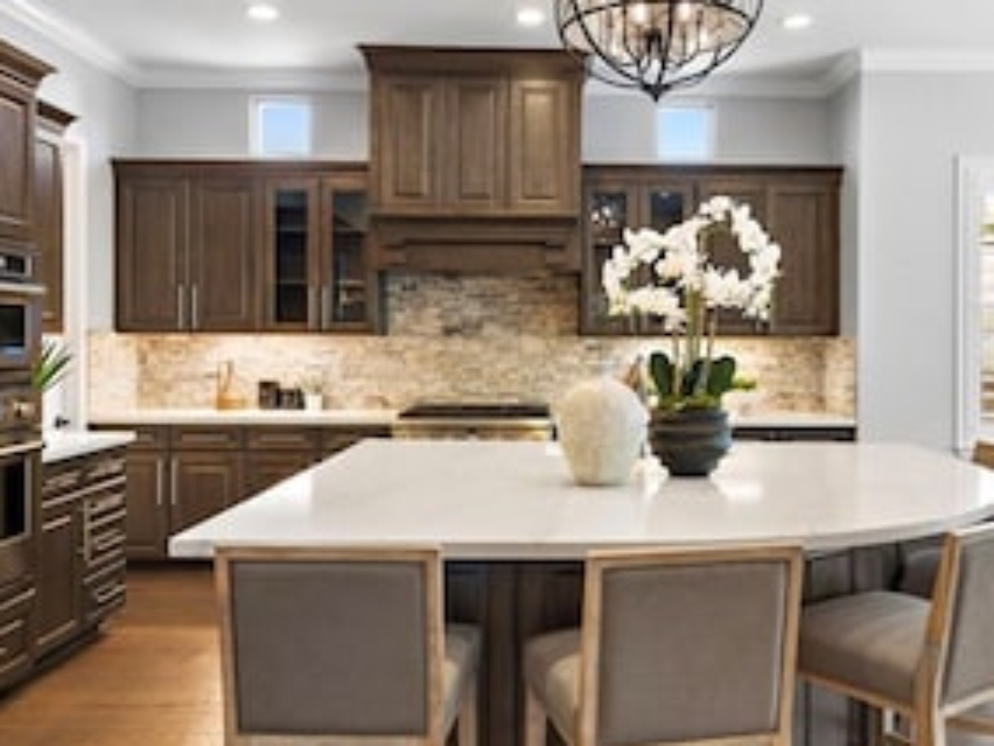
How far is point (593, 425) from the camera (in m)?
2.830
